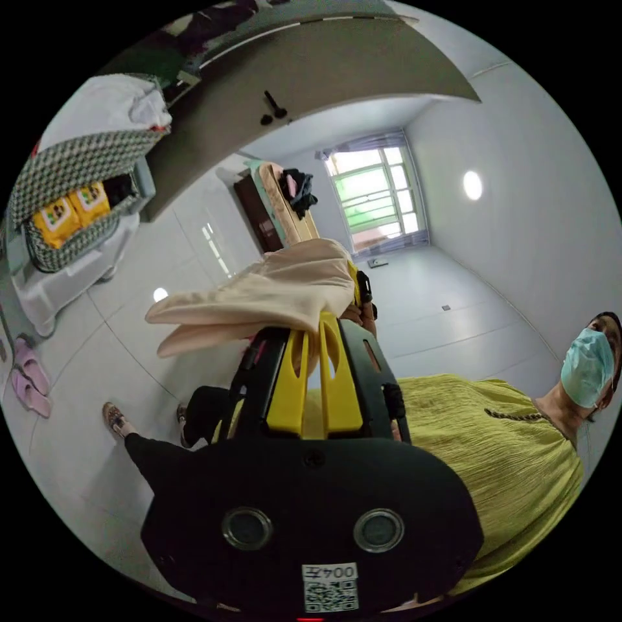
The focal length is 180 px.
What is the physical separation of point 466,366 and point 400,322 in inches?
55.26

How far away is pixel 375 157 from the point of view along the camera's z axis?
3.94m

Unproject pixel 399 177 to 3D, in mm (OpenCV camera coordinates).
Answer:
(2574, -4270, 4245)

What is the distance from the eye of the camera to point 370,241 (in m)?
5.49

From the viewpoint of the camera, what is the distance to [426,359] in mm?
2386

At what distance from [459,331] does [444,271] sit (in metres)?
2.10

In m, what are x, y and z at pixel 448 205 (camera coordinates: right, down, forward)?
(3.344, -2.811, 3.319)

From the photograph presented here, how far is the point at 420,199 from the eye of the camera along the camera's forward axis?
4399mm

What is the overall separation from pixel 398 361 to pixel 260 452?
2885 millimetres

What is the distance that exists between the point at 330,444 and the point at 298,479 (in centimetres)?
1.5

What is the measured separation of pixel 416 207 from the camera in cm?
462.0

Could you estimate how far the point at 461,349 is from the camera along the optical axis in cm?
221.9

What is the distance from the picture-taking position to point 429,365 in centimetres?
228.5

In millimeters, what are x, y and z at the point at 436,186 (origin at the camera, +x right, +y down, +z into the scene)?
(3178, -3415, 3414)

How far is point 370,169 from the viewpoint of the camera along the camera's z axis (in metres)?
4.22

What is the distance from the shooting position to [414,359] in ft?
8.08
